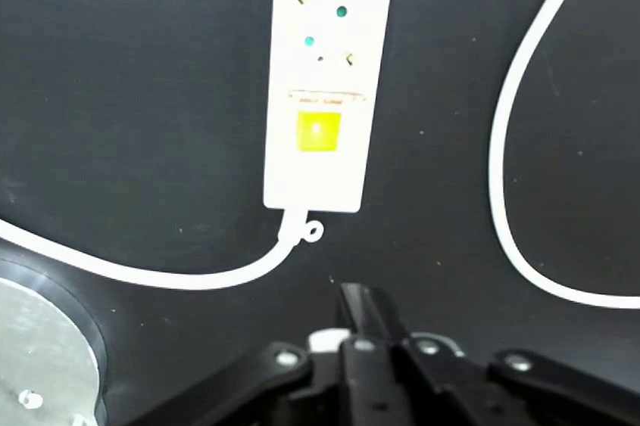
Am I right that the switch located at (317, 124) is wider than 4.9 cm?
no

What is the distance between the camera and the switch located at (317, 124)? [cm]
The camera is 26.4 cm from the switch located at (317, 124).

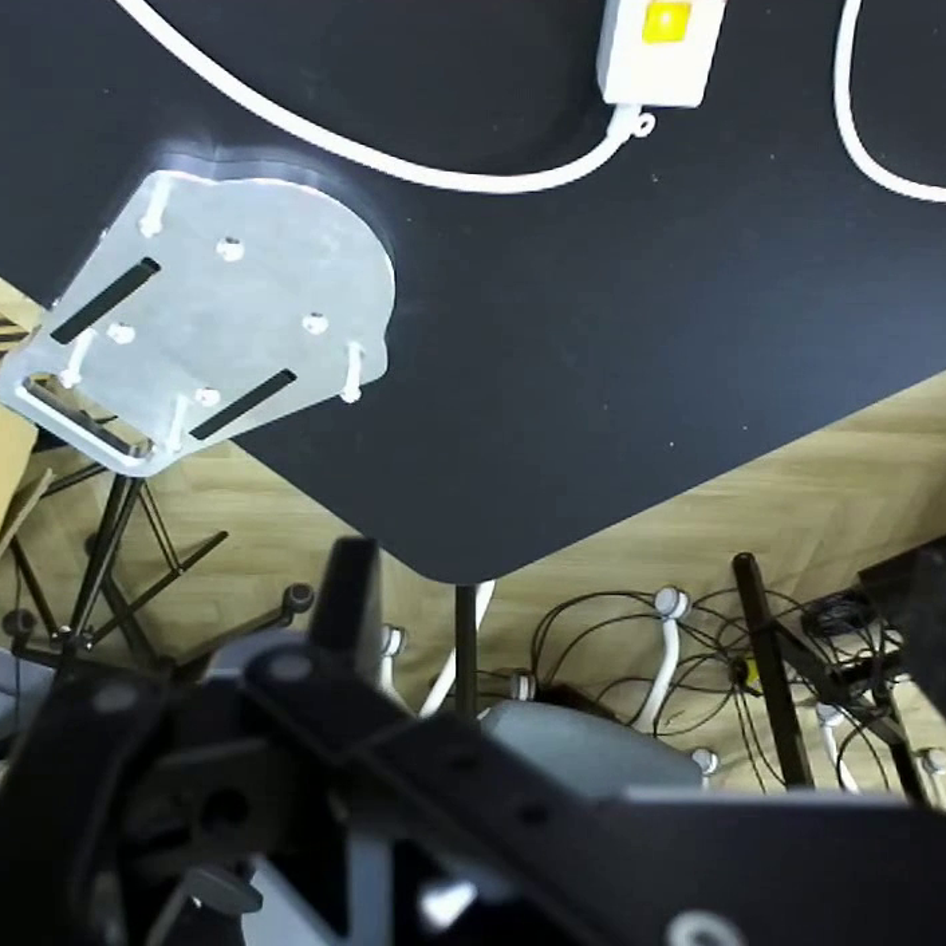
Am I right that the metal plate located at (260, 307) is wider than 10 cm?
yes

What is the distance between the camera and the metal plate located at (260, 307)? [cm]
The camera is 60.2 cm from the metal plate located at (260, 307).

